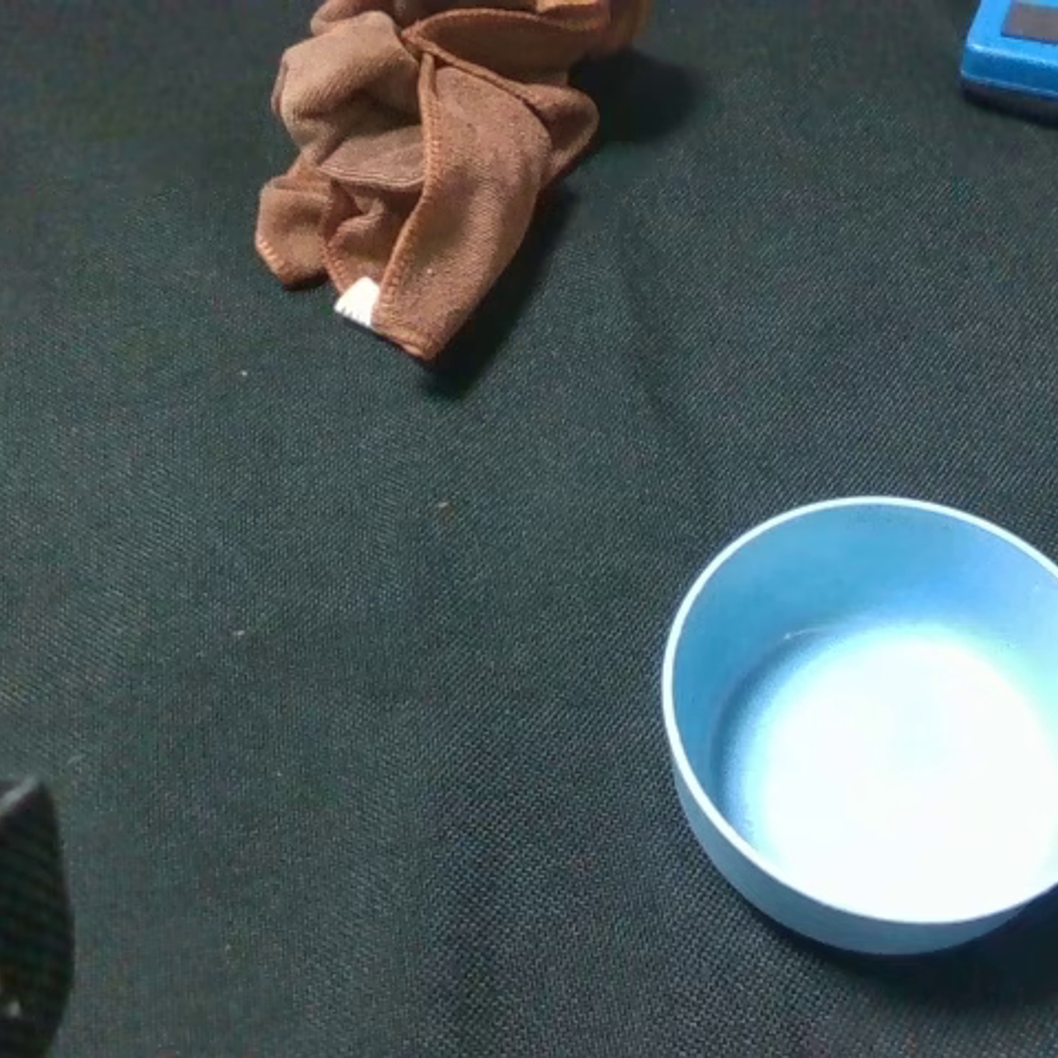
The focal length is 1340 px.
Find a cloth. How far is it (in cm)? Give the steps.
Position in the image: (435, 115)
Endpoints: (294, 47), (545, 186)
Span in the image = √((545 − 294)² + (186 − 47)²) = 287 px
Actual span ≈ 9.5 cm
Depth = focal length × actual span ÷ span in the image = 1340 × 9.5 ÷ 287 = 44.4 cm
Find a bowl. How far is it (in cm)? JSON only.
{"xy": [900, 710], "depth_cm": 37.7}
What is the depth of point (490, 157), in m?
0.45
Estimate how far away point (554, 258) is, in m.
0.48
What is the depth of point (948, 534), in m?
0.36
